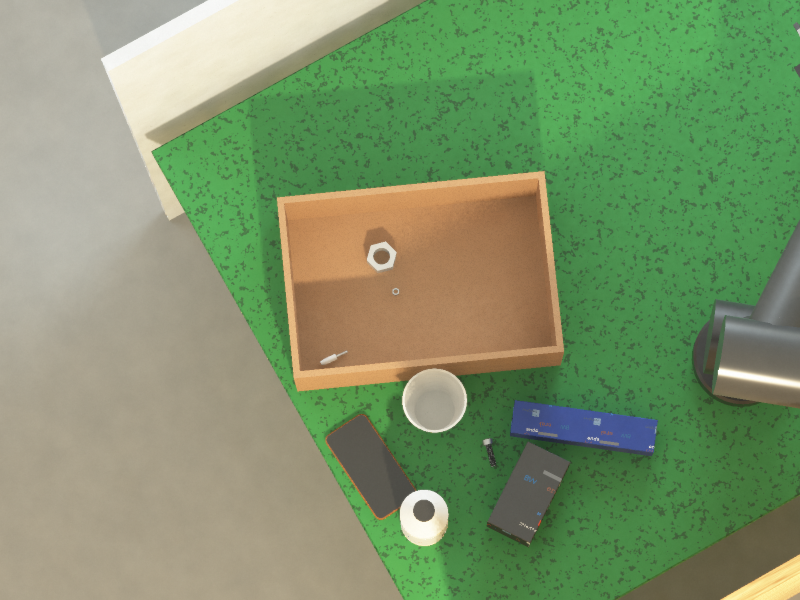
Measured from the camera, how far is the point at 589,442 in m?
4.379

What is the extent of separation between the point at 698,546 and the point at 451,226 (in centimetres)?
58.2

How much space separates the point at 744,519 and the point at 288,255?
2.460ft

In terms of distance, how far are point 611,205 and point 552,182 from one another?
9.2 cm

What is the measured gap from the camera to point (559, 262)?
4466 millimetres

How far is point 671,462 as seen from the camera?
4.412 meters

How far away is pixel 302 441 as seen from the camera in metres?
5.035

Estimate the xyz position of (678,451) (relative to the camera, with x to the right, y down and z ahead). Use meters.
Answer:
(0.398, 0.217, 4.415)

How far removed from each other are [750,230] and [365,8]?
2.135 ft

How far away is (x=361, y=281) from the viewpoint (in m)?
4.461

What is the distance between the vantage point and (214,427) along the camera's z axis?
5041mm

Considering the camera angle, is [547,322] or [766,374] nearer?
[766,374]

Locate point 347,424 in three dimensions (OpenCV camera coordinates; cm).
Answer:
(-7.5, 17.8, 441.8)

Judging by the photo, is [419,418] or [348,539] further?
[348,539]

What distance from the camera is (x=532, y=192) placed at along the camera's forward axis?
175.44 inches

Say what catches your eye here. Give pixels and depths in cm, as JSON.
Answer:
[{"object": "box", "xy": [528, 494], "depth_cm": 434.4}, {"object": "phone", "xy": [370, 466], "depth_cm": 440.7}]

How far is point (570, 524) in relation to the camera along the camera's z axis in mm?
4398

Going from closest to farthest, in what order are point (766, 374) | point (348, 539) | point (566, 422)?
point (766, 374) → point (566, 422) → point (348, 539)
